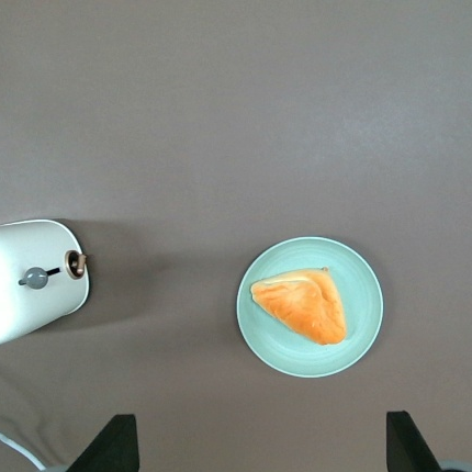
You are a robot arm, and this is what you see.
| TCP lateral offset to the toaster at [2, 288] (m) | left by 0.296 |
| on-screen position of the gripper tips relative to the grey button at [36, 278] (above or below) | below |
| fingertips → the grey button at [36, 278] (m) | 0.401 |
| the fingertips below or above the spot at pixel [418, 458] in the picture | above |
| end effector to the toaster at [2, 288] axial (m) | 0.285 |
